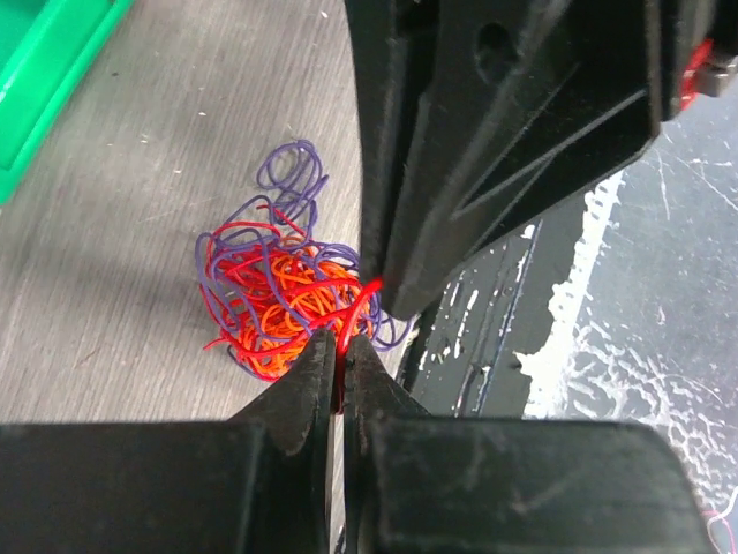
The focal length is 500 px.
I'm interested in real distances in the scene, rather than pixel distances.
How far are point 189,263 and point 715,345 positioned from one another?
0.482 m

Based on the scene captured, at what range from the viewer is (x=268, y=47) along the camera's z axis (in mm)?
281

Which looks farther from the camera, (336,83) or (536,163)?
(336,83)

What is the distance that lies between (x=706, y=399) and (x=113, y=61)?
56.0 centimetres

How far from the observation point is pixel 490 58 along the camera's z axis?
83mm

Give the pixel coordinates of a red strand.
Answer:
(353,319)

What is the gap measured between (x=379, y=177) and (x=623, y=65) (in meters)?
0.054

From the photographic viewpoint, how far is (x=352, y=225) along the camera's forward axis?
315 millimetres

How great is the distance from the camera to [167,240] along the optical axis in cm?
26.8

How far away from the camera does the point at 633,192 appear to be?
1.366ft

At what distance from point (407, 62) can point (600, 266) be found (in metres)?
0.354

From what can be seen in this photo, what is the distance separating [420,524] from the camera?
0.031 metres

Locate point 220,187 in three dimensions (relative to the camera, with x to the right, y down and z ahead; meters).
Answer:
(-0.084, -0.050, 0.277)

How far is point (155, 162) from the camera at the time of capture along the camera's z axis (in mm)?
261

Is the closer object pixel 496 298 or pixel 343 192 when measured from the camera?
pixel 343 192

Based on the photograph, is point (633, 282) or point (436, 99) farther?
point (633, 282)

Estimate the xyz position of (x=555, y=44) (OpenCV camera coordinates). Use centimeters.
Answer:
(3.6, -4.5, 9.8)

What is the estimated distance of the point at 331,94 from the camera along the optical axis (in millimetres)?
300
